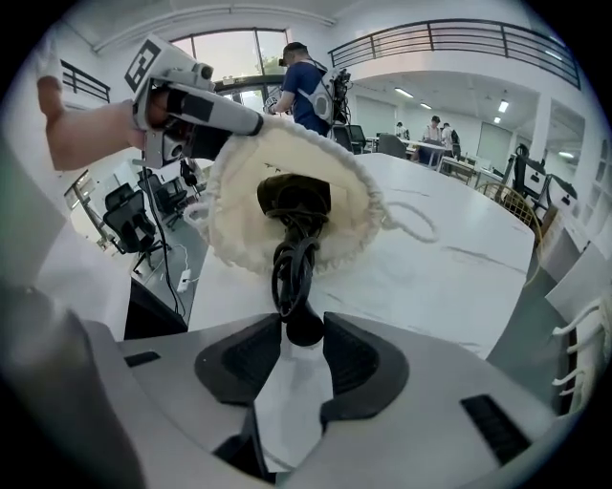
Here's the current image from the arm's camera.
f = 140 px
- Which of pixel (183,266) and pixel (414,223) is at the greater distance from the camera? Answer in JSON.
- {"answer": "pixel (183,266)"}
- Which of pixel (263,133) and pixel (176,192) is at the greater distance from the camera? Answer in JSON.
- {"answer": "pixel (176,192)"}
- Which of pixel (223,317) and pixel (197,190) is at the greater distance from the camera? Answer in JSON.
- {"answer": "pixel (197,190)"}
